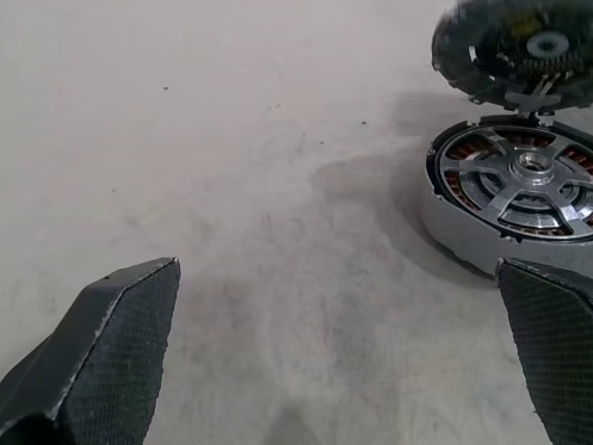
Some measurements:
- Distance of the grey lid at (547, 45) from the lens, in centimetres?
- It's about 17.6cm away.
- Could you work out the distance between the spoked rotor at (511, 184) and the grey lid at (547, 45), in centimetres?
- About 5.5cm apart.
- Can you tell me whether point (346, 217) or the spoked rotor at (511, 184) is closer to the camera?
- The spoked rotor at (511, 184), I think.
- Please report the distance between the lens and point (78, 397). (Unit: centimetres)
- Its depth is about 6.0cm.
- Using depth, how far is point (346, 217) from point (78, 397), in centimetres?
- Estimated: 17.6cm.
